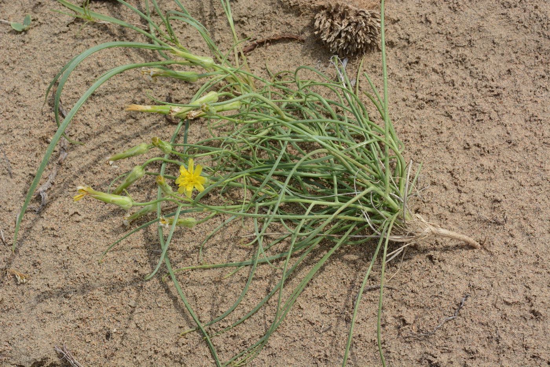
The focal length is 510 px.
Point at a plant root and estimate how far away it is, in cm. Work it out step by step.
Pixel: (430, 230)
Endpoints: (390, 236), (481, 246)
Size in pixels = √((481 − 390)² + (246 − 236)²) = 92 px
Physical size ≈ 4.6 cm
Depth = focal length × physical size ÷ size in pixels = 510 × 4.6 ÷ 92 = 25.5 cm
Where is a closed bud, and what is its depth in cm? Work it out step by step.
Pixel: (129, 153)
Endpoints: (107, 161), (149, 145)
Size in pixels = √((149 − 107)² + (161 − 145)²) = 45 px
Physical size ≈ 2.1 cm
Depth = focal length × physical size ÷ size in pixels = 510 × 2.1 ÷ 45 = 23.8 cm
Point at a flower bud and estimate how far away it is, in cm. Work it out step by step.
Pixel: (104, 197)
Endpoints: (76, 189), (133, 203)
Size in pixels = √((133 − 76)² + (203 − 189)²) = 59 px
Physical size ≈ 2.6 cm
Depth = focal length × physical size ÷ size in pixels = 510 × 2.6 ÷ 59 = 22.5 cm
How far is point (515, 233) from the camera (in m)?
0.260
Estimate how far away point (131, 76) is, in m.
0.314
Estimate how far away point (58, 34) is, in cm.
32.7
